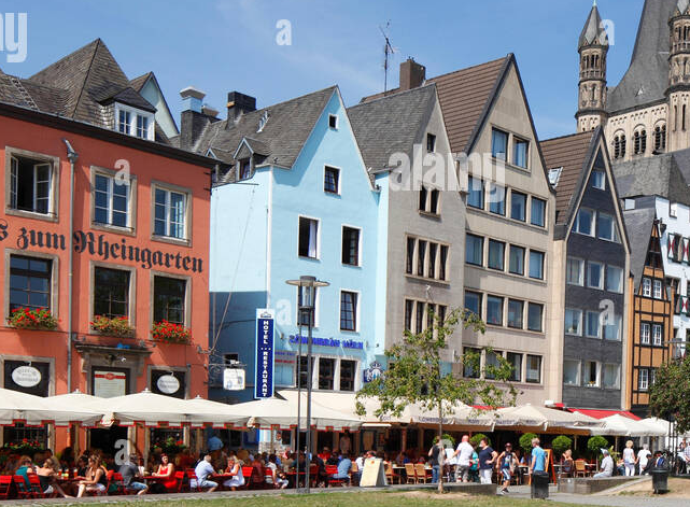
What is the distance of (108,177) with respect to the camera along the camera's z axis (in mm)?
40360

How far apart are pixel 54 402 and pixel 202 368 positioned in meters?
13.2

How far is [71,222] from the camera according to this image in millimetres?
38724

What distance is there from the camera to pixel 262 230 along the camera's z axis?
46456 millimetres

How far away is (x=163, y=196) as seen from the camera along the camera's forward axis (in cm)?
4230

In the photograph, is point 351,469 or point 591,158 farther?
point 591,158

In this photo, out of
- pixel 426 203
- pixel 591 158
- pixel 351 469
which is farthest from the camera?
pixel 591 158

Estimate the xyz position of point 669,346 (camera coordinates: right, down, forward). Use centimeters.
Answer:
(2032, 583, 6918)

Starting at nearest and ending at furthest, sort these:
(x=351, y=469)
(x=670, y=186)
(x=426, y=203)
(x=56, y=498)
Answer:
(x=56, y=498)
(x=351, y=469)
(x=426, y=203)
(x=670, y=186)

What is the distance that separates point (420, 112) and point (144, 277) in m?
18.0

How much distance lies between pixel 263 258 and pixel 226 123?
1194 cm

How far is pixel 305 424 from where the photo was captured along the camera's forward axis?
1380 inches

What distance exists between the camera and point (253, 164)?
1877 inches

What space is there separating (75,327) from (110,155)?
6274 millimetres

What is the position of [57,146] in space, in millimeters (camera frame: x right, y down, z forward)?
(-9598, -3594, 38667)

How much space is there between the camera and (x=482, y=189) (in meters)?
56.7

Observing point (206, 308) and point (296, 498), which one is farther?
point (206, 308)

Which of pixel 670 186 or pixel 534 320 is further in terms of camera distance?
pixel 670 186

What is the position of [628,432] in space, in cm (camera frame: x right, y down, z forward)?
(1209, 764, 4732)

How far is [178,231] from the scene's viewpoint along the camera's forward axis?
4276cm

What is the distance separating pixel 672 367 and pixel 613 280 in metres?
20.1

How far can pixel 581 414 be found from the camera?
47261 millimetres

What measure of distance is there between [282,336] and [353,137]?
10.2 metres
